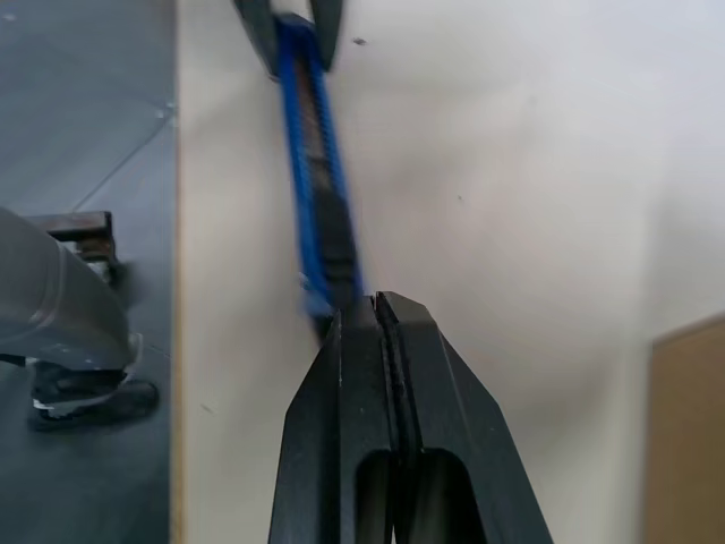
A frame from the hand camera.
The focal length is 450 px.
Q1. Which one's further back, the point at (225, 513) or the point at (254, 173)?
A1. The point at (254, 173).

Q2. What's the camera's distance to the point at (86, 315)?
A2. Roughly 41.2 cm.

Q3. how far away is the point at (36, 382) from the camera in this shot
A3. Roughly 55.7 cm.

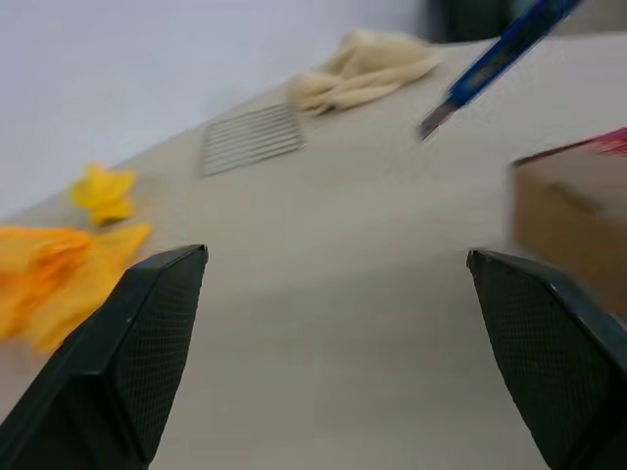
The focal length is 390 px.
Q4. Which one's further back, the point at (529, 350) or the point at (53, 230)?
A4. The point at (53, 230).

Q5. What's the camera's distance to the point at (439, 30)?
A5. Roughly 83.5 cm.

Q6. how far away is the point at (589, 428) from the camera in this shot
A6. Roughly 6.1 cm.

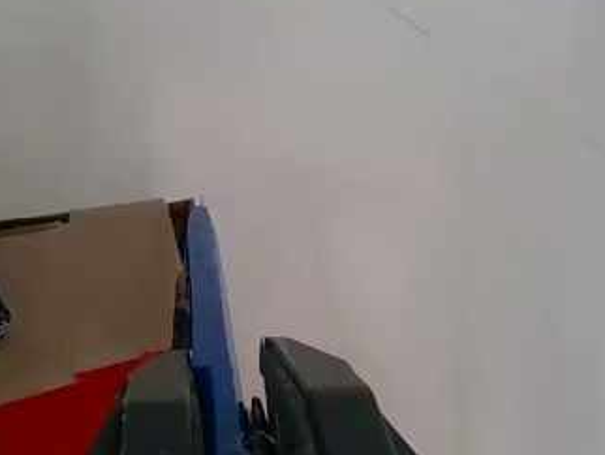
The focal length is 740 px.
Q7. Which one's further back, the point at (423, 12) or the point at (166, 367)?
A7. The point at (423, 12).

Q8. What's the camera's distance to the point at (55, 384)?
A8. Roughly 16.7 cm.

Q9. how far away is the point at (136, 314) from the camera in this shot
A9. Roughly 18.1 cm.

